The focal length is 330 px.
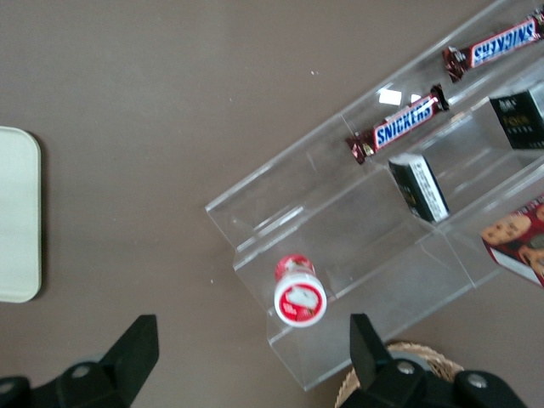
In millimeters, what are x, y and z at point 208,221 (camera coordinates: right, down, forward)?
(-102, 26, 497)

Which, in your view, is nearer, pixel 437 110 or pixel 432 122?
pixel 437 110

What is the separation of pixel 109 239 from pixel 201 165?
184 millimetres

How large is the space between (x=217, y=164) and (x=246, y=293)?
207mm

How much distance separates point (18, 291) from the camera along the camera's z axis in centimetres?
50.8

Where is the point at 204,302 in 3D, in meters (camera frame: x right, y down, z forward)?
(-0.114, 0.155, 0.520)

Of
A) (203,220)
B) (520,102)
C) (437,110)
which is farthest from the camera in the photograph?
(203,220)

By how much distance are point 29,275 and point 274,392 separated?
1.429 feet

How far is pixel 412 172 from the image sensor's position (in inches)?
13.64

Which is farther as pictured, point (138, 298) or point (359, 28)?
point (138, 298)

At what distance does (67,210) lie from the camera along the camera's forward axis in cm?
49.0

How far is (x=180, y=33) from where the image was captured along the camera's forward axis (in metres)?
0.451

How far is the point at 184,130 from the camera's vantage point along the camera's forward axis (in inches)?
18.63

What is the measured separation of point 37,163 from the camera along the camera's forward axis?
18.63 inches

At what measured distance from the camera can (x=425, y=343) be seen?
53.8 cm

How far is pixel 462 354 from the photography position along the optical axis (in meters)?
0.543

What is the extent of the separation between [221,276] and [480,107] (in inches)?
17.80

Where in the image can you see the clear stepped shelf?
(357,255)
